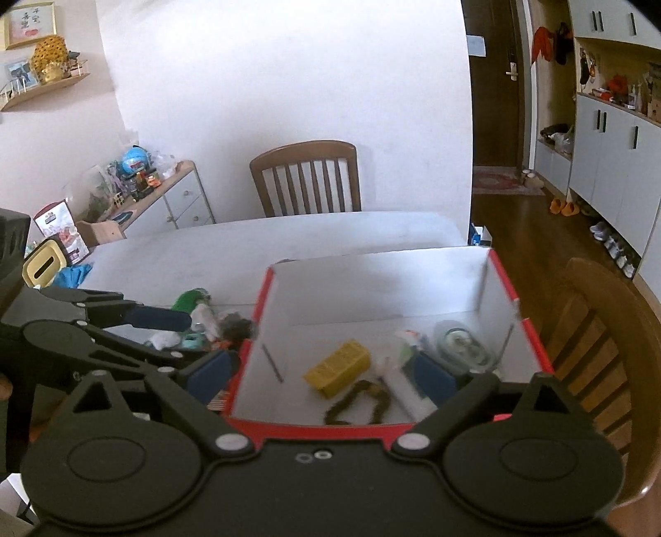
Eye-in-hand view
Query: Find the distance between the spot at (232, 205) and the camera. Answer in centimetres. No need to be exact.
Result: about 142 cm
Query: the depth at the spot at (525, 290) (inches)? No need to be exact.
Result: about 53 in
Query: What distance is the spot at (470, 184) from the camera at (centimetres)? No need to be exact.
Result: about 123 cm
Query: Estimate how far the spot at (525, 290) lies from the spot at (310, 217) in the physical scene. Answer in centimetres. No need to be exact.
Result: about 126 cm
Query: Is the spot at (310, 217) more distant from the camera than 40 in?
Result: no
